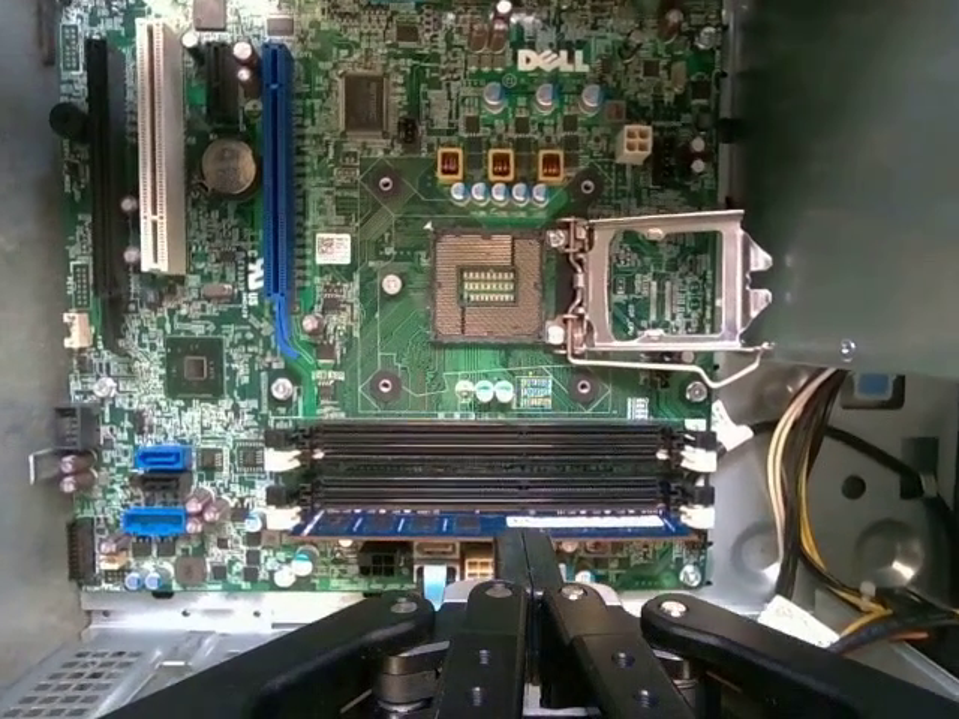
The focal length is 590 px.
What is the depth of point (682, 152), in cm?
21.8
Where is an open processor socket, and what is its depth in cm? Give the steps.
Location: (489, 285)
Opposite edges: (487, 232), (487, 342)
Size in pixels = 342 − 232 = 110 px
True size ≈ 4.1 cm
Distance = focal length × true size / size in pixels = 590 × 4.1 / 110 = 22.0 cm
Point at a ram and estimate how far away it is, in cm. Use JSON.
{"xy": [448, 522], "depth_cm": 20.7}
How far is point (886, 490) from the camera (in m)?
0.240
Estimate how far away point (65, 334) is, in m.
0.219
